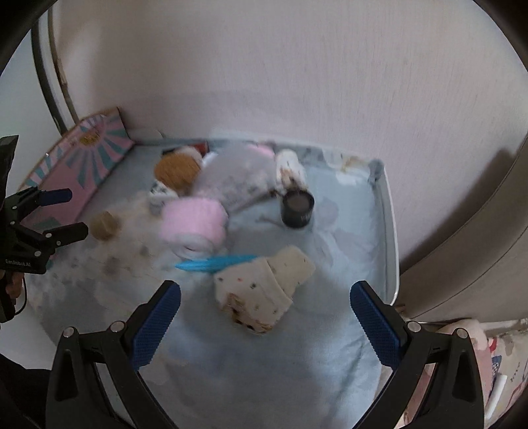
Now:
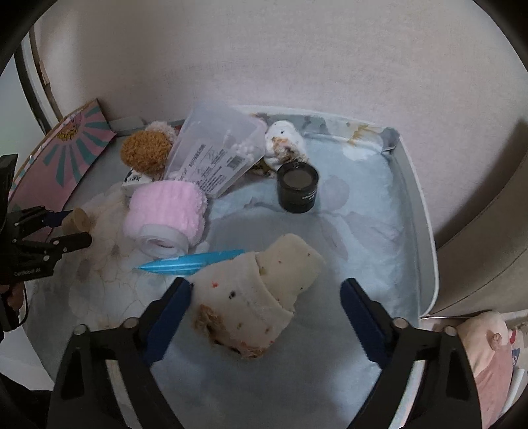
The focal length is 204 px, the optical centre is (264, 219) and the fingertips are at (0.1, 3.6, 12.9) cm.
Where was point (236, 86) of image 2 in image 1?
[249, 115]
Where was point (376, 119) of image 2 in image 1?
[366, 151]
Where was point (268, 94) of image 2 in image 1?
[277, 125]
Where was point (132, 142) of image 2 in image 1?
[168, 164]
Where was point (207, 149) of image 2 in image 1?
[231, 177]
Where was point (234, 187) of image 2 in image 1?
[247, 205]
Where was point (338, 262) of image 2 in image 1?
[326, 267]
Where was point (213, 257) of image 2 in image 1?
[234, 260]
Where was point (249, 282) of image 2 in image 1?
[265, 277]
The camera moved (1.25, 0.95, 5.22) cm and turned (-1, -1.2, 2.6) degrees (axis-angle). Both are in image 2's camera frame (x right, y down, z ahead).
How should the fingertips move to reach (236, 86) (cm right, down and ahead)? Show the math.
In image 1: (249, 115)
Lens distortion: too large to triangulate
Depth by eye ≈ 19.7 cm
Right of the camera ≈ -3.2 cm
Down from the camera ≈ -15.4 cm
Offset = (right, down, depth) - fingertips = (-3.2, -15.4, 19.7) - (0.1, 3.6, 12.9) = (-3.3, -19.0, 6.8) cm
If I closed now, would that point be between the fingertips? no
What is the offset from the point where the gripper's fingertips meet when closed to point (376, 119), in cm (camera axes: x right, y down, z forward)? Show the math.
In image 1: (366, 151)
Lens distortion: too large to triangulate
Depth by eye ≈ 18.2 cm
Right of the camera ≈ 12.5 cm
Down from the camera ≈ -11.2 cm
Offset = (right, down, depth) - fingertips = (12.5, -11.2, 18.2) - (0.1, 3.6, 12.9) = (12.4, -14.8, 5.3) cm
If I closed now, would that point be between the fingertips? no
